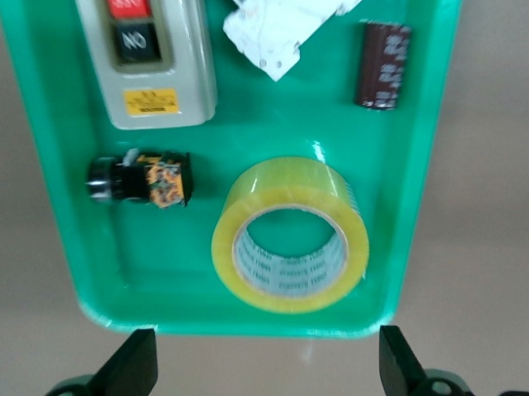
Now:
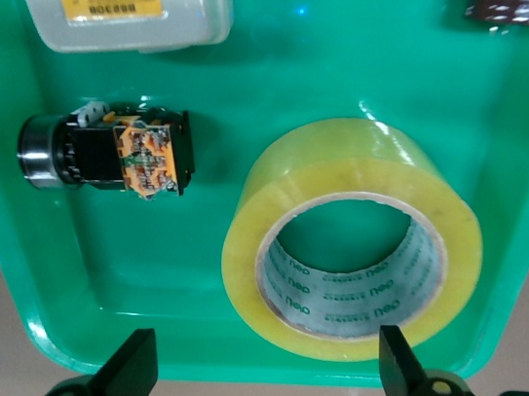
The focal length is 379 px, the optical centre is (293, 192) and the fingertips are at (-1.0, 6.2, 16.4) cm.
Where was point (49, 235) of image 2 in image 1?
[97, 234]
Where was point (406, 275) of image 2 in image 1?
[332, 257]
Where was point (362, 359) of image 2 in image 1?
[303, 312]
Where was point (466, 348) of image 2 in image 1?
[377, 305]
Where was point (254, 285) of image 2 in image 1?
[231, 262]
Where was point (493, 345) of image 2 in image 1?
[393, 303]
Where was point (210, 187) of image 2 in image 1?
[204, 200]
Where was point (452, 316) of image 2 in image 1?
[356, 281]
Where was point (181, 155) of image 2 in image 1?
[186, 181]
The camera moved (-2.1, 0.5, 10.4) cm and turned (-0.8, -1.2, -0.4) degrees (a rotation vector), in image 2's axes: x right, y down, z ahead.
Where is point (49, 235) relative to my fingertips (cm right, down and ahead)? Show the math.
In image 1: (97, 234)
Lens distortion: small
With the camera's turn undone = (97, 234) rotated by (0.8, 1.2, 0.4) degrees = (107, 227)
Parallax in x = 107 - 49 = 58 px
Pixels from centre = 107 - 293 = -186 px
Depth = (focal length * move right - pixels from centre * move ahead) / parallax = (379 * (-2.1) - (-186) * 10.4) / 58 = (-795.9 - (-1934.4)) / 58 = 1138.5 / 58 = 19.6 cm
Right of the camera: about -12.8 cm
Down from the camera: about 2.3 cm
From the fingertips = (right, down, depth) - fingertips = (-12.8, 2.3, 19.6) - (-1.0, 6.2, 16.4) = (-11.8, -3.9, 3.2) cm
Would closing now pinch that exact spot? no
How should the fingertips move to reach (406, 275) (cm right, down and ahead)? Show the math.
In image 1: (332, 257)
Lens distortion: small
With the camera's turn undone = (332, 257) rotated by (0.8, 1.2, 0.4) degrees = (340, 252)
Parallax in x = 340 - 406 = -66 px
Pixels from centre = 340 - 293 = 47 px
Depth = (focal length * move right - pixels from centre * move ahead) / parallax = (379 * (-2.1) - 47 * 10.4) / (-66) = (-795.9 - 488.8) / (-66) = -1284.7 / (-66) = 19.5 cm
Right of the camera = (x - centre x) * depth / focal length = (406 - 293) * 19.5 / 379 = 5.8 cm
Down from the camera = (y - centre y) * depth / focal length = (275 - 192) * 19.5 / 379 = 4.3 cm
From the fingertips = (right, down, depth) - fingertips = (5.8, 4.3, 19.5) - (-1.0, 6.2, 16.4) = (6.8, -1.9, 3.1) cm
Would closing now pinch that exact spot? no
